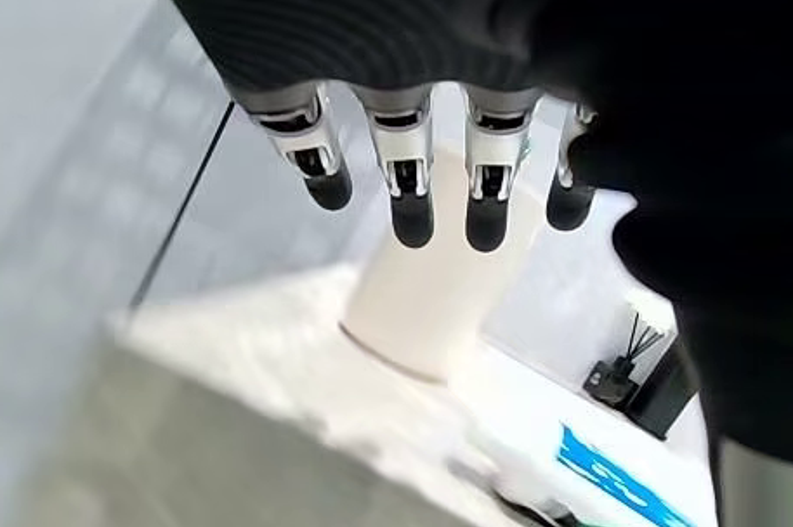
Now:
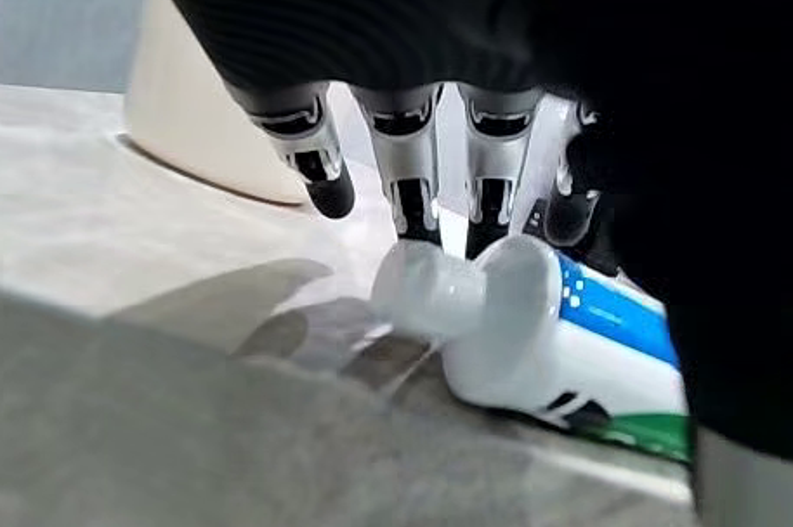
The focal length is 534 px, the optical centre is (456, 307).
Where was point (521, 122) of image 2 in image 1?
on the gripper
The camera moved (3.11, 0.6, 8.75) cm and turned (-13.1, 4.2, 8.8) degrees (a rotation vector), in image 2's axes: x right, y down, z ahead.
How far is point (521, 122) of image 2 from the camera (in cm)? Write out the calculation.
In image 1: it moves with the camera, so can't triangulate
Depth by eye ≈ 15.3 cm
